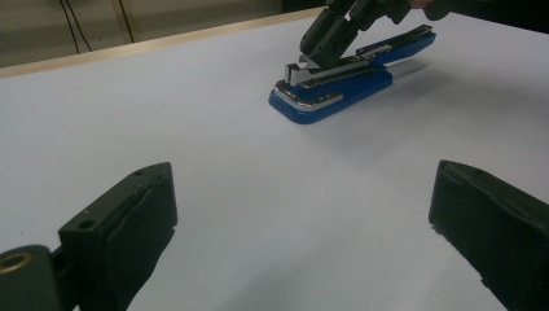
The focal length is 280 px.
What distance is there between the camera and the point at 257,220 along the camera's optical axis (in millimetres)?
171

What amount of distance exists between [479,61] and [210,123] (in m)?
0.347

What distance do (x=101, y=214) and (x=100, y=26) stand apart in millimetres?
1465

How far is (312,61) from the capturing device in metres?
0.245

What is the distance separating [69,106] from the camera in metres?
0.259

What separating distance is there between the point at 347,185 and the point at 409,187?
4.3 cm

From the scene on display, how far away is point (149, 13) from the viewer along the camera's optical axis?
1307 mm

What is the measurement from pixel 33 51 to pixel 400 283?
4.742 feet

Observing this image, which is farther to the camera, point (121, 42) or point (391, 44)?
point (121, 42)

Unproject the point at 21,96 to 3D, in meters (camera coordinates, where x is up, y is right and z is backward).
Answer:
(0.057, -0.244, -0.269)

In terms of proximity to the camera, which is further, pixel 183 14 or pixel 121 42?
pixel 183 14

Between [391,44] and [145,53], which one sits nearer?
[391,44]

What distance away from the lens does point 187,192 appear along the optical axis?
0.186 m

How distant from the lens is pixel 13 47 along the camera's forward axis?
3.415ft

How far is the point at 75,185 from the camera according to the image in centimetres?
18.8

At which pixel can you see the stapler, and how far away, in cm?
(336,80), 26.0 cm

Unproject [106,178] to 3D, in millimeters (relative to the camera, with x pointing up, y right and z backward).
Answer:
(-15, -117, -194)

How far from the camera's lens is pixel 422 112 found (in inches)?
10.41
